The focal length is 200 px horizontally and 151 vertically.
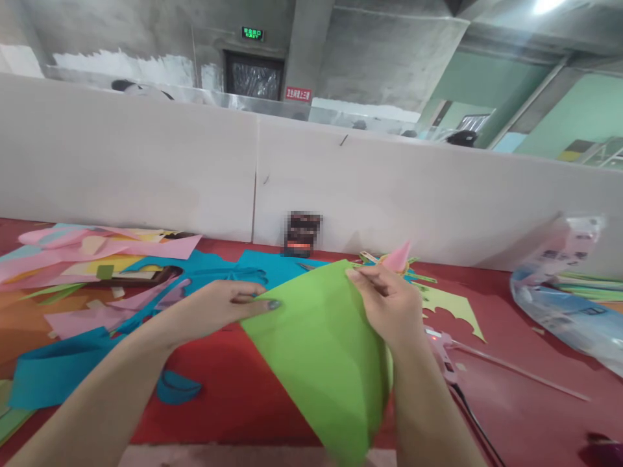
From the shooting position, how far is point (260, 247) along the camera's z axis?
0.60 metres

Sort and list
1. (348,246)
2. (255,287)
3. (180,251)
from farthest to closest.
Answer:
1. (348,246)
2. (180,251)
3. (255,287)

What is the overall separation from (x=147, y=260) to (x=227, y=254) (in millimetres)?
176

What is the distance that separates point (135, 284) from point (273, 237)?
1.101 feet

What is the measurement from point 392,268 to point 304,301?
1.120ft

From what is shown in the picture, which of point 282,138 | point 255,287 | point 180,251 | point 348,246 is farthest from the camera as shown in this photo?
point 348,246

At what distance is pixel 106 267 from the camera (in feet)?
1.10

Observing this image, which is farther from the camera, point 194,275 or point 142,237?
point 142,237

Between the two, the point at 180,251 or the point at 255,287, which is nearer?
the point at 255,287

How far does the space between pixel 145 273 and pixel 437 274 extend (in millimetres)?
756

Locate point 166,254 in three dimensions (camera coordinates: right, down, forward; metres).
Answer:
(-0.335, 0.064, 0.445)

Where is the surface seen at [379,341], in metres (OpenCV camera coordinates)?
(0.075, 0.160, 0.234)

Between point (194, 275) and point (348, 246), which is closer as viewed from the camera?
point (194, 275)

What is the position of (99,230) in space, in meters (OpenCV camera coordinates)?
(-0.546, -0.008, 0.483)

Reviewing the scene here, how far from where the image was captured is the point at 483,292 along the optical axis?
60.1 cm

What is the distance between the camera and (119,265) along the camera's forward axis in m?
0.40

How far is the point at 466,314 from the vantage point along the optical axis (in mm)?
505

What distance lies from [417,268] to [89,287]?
31.93 inches

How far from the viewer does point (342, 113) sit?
2434 mm

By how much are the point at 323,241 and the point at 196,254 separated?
0.34 metres

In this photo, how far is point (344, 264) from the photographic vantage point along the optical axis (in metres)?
0.24

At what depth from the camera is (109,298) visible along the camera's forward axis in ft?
1.17

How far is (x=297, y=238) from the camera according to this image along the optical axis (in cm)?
56.8
